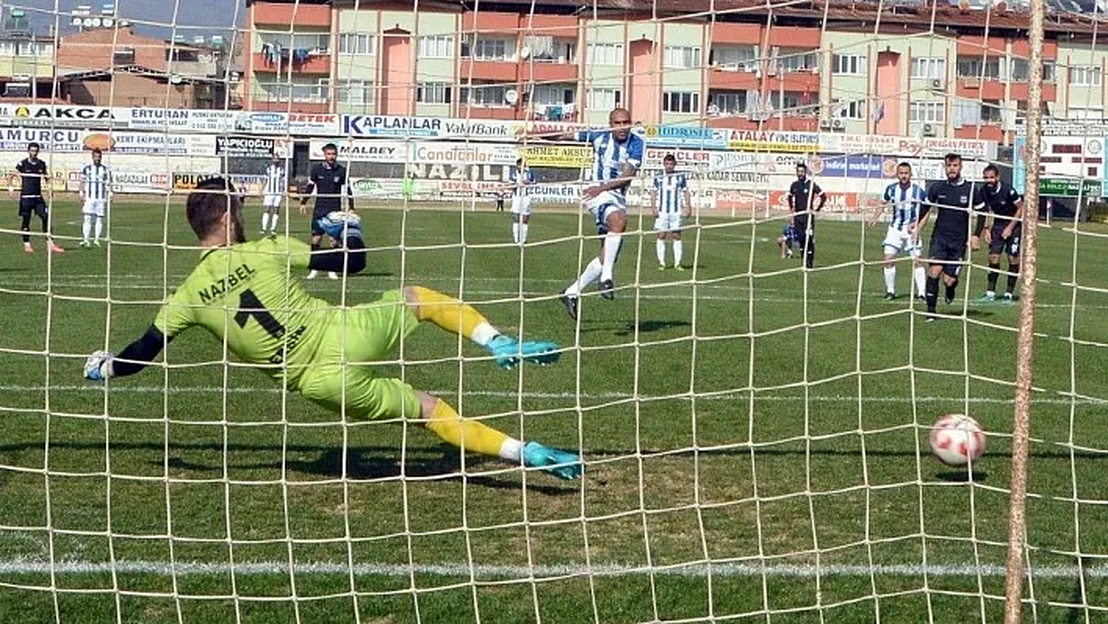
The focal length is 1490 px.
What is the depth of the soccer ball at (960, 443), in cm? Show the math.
Endpoints: (928, 439), (985, 439)
Actual size ≈ 28.1 cm
Apparent size = 985 - 928 = 57 px
Distance from the camera = focal length * actual size / apparent size = 1490 * 28.1 / 57 = 734.5 cm
